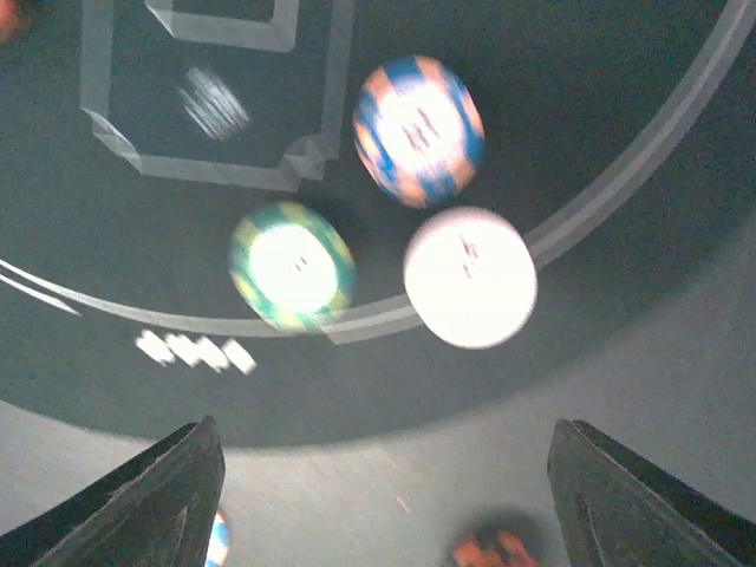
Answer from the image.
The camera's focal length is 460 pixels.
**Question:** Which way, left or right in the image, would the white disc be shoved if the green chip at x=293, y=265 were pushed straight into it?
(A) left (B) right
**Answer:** B

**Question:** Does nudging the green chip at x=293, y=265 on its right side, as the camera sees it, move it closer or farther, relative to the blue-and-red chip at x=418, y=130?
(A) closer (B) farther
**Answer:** B

